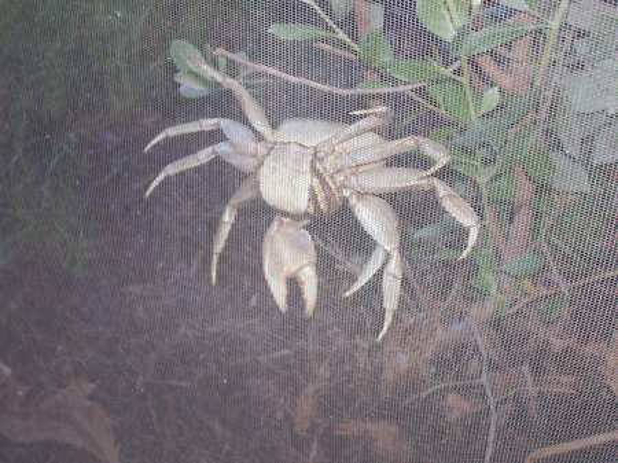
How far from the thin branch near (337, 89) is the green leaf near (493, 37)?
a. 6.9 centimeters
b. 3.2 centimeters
a
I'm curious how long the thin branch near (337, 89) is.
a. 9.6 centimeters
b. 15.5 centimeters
a
